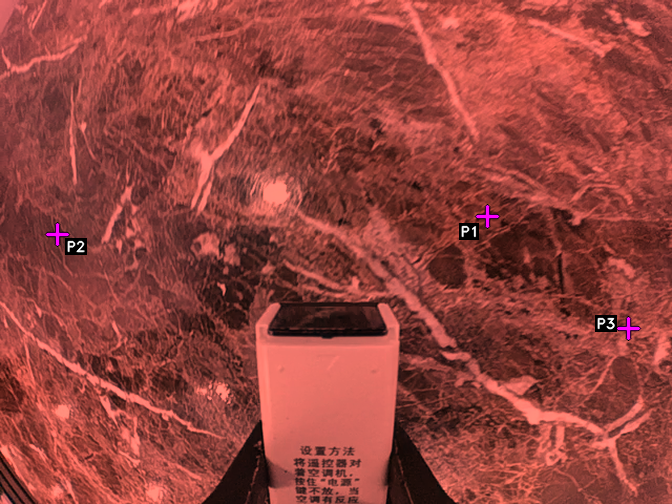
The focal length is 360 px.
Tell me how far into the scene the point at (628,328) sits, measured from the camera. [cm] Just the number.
11.6
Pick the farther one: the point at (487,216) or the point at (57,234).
point at (57,234)
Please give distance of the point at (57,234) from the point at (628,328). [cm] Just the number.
33.5
